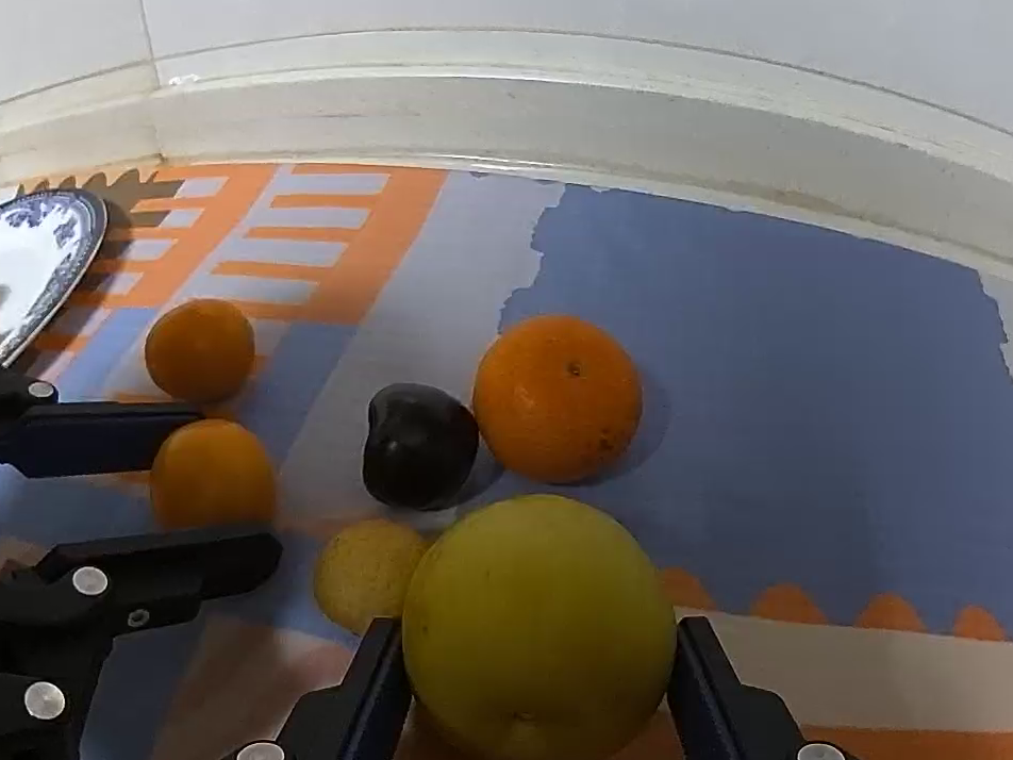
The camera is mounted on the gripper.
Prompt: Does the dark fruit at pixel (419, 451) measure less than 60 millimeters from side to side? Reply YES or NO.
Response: YES

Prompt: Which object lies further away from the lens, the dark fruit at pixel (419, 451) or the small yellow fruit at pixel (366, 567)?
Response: The dark fruit

